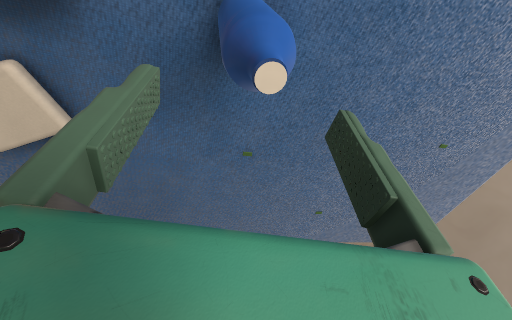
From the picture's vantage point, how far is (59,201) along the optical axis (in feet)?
0.200

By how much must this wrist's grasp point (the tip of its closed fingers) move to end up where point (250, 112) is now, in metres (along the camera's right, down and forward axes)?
(-0.005, -0.037, 0.203)

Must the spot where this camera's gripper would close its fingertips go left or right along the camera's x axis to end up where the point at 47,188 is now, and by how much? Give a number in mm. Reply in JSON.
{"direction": "left", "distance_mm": 49}

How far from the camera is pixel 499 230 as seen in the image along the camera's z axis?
155.5cm

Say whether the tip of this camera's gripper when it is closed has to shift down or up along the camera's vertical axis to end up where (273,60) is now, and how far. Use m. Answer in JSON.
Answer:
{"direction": "up", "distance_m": 0.026}

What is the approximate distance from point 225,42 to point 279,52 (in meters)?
0.039

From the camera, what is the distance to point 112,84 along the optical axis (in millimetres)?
294

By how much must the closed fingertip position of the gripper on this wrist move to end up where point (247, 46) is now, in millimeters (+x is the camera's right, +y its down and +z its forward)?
(-3, -41, 11)

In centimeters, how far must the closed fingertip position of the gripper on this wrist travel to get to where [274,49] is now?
4.1

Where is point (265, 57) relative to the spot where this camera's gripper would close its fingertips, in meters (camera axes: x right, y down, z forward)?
(0.008, -0.028, -0.003)

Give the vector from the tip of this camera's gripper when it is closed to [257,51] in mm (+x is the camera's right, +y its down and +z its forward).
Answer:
(4, -35, 6)

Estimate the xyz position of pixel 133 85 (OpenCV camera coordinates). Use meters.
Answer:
(-0.054, -0.033, 0.106)

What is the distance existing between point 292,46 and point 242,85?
0.044 meters

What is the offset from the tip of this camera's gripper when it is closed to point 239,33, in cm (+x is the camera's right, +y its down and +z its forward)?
(-0.8, -5.1, 1.3)

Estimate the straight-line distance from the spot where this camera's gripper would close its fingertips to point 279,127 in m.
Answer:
0.232

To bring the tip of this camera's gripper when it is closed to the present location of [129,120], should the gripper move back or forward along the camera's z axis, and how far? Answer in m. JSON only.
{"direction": "back", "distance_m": 0.048}

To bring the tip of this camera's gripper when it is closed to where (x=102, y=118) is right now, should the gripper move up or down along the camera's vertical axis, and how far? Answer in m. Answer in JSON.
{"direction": "down", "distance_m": 0.018}

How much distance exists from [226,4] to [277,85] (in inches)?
5.22

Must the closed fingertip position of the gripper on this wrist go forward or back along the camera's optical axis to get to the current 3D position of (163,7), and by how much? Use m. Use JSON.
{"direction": "forward", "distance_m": 0.108}

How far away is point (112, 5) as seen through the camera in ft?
0.798
